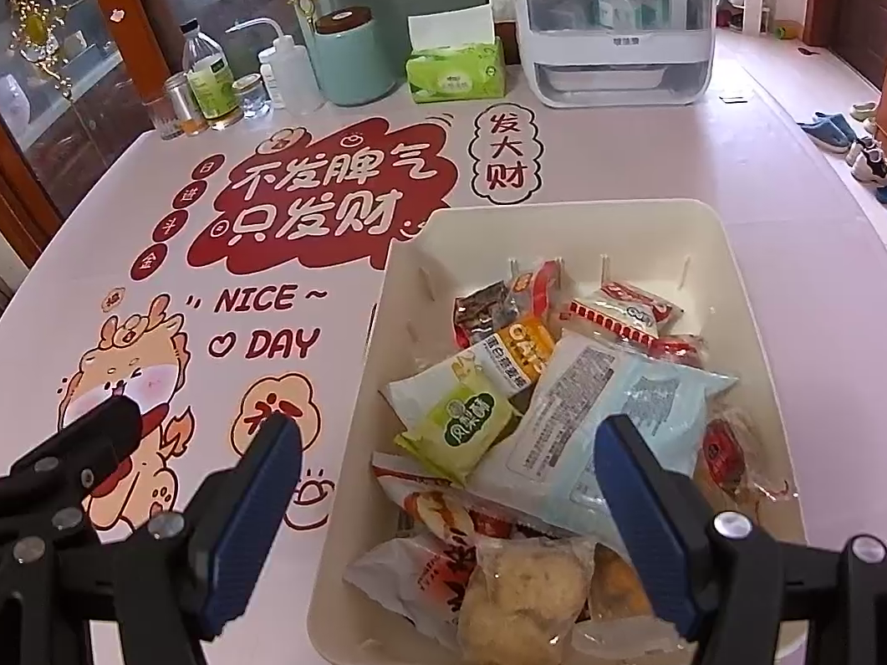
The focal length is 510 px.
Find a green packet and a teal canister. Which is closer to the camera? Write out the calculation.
Green packet: at (476, 414), depth: about 28.4 cm
Teal canister: at (354, 71), depth: about 68.9 cm
Comparison: 28.4 < 68.9
Closer: green packet
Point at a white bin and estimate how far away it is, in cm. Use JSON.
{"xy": [670, 248], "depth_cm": 37.7}
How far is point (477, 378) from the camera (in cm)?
30.5
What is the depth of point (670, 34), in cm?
51.2
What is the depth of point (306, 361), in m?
0.418
